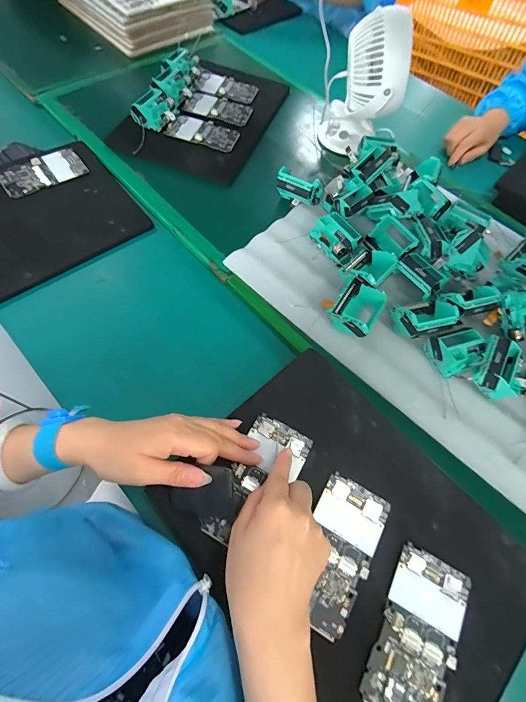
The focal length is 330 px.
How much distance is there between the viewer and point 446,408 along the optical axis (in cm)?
42.4

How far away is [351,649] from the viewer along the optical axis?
0.290m

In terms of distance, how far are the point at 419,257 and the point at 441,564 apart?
37.8cm

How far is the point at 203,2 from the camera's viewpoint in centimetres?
70.3

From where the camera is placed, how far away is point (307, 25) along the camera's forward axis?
84.5 cm

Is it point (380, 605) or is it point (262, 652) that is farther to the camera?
point (380, 605)

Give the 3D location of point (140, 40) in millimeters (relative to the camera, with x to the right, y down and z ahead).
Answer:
(-248, -628, 675)

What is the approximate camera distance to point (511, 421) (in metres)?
0.423

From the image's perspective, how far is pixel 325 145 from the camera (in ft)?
2.122

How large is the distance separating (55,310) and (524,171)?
83.9cm

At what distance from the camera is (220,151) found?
1.938 feet

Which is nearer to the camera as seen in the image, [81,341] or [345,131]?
[81,341]

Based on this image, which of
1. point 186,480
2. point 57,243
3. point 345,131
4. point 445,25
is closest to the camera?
point 186,480

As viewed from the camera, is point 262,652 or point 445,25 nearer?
point 262,652

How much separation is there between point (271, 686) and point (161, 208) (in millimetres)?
580

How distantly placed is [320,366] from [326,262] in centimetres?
18.5

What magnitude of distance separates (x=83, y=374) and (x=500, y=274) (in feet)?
2.124

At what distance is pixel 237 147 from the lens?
60.5 cm

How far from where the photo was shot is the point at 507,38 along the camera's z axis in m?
1.040

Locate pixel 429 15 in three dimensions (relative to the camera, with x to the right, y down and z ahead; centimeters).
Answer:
(55.3, -111.8, 111.0)

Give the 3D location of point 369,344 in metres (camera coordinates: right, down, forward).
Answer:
(0.142, -0.009, 0.445)

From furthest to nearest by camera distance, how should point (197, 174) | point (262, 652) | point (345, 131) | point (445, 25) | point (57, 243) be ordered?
point (445, 25) → point (345, 131) → point (197, 174) → point (57, 243) → point (262, 652)

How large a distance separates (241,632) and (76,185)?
0.633 m
